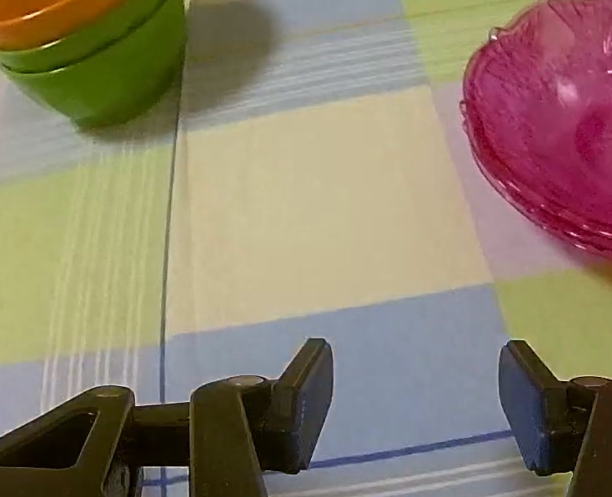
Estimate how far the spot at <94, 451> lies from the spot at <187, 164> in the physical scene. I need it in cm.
Looks like 33.1 cm.
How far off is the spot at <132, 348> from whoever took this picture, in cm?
About 33.1 cm.
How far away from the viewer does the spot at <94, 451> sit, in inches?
The spot at <94, 451> sits about 3.0 in away.
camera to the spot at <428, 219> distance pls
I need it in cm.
The camera is 32.4 cm from the spot at <428, 219>.
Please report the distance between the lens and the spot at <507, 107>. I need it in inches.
Estimated at 12.1 in.
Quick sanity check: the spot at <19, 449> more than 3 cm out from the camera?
Yes.
